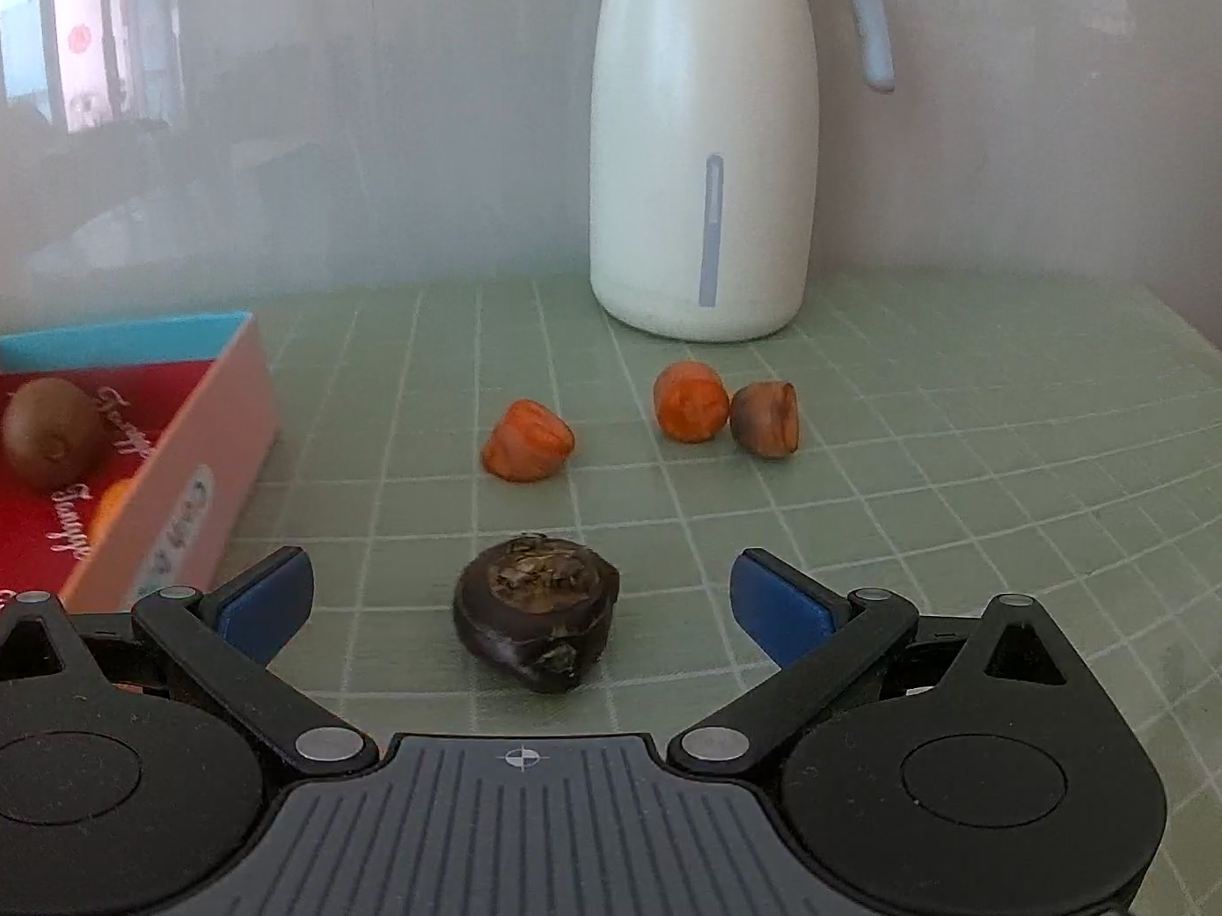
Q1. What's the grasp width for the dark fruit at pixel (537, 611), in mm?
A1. 43 mm

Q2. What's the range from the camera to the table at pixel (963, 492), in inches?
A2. 8.7 in

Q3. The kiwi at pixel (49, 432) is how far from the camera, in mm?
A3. 223 mm

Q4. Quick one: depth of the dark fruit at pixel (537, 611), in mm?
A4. 160 mm

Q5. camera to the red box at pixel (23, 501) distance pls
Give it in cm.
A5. 22.9 cm

